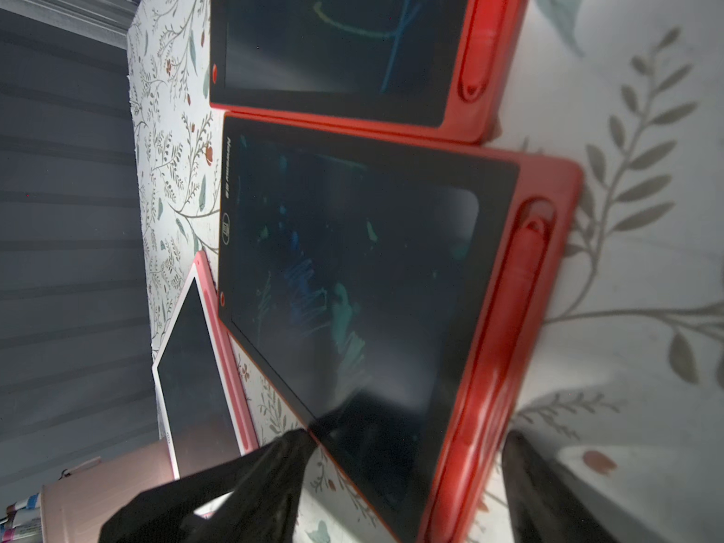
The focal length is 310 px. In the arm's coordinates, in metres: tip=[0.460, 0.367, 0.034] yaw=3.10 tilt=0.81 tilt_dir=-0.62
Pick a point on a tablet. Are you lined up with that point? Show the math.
Tablet: at (359, 268)
Where the gripper would land, going straight down: (428, 434)
Gap right in the picture ≈ -0.031 m
Gap up in the picture ≈ 0.050 m
Picture right, in the arm's axes = (cos(yaw), sin(yaw)) = (cos(3.10), sin(3.10)) = (-0.999, 0.042)
Picture up, in the arm's axes = (-sin(yaw), cos(yaw)) = (-0.042, -0.999)
Move = gap right * picture right + gap up * picture up = -0.031 * (-0.999, 0.042) + 0.050 * (-0.042, -0.999) = (0.029, -0.051) m
Target = tip + move = (0.460, 0.367) + (0.029, -0.051) = (0.489, 0.316) m
Length of the move = sqrt(0.029^2 + (-0.051)^2) = 0.059 m
Lined up (within 0.02 m)? 0.059 >= 0.02, so no
